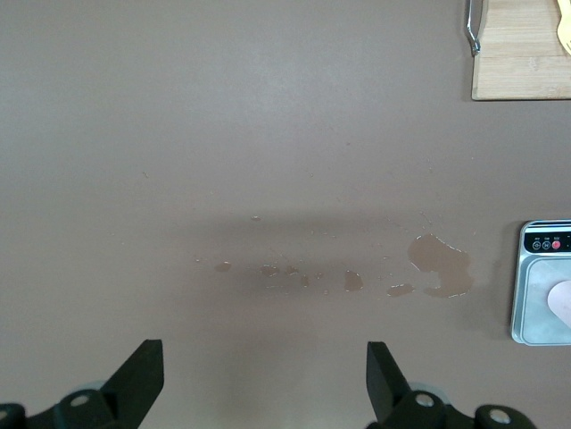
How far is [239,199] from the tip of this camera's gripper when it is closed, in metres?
0.38

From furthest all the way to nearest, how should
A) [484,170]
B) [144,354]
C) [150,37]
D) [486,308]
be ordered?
[486,308]
[484,170]
[150,37]
[144,354]

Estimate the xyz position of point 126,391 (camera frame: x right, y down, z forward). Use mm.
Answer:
(-55, 59, 116)

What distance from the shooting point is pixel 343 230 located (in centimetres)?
53.9

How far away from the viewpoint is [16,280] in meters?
0.56

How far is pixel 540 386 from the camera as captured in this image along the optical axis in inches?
23.19

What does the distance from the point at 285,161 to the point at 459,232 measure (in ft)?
0.96

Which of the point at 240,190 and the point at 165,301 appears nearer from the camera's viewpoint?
the point at 240,190

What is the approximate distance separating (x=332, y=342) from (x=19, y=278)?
529 millimetres

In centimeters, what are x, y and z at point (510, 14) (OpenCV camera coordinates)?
(30.2, -27.6, 46.6)

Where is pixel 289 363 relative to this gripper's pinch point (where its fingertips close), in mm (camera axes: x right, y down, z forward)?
(12, 185, 424)

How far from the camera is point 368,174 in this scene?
0.52 meters

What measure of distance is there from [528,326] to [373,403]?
1.741 feet

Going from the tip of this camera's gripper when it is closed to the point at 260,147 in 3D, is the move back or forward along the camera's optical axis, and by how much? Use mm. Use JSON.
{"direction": "forward", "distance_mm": 350}

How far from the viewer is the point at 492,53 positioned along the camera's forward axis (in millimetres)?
476

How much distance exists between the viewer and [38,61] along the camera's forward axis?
0.49 m

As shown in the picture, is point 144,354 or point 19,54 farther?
point 19,54

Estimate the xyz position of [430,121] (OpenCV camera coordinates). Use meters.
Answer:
(0.208, -0.142, 0.502)

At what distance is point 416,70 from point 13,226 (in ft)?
2.17

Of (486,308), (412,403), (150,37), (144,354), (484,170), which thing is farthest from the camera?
(486,308)

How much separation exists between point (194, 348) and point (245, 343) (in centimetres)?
8.9

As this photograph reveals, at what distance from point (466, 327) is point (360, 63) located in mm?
452

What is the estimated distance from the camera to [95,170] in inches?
20.67

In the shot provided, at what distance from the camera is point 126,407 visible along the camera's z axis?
0.12m

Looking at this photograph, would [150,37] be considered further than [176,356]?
No

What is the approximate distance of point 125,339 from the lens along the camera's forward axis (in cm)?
58.4

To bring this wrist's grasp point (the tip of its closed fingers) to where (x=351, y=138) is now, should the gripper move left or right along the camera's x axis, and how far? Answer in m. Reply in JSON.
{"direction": "right", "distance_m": 0.103}
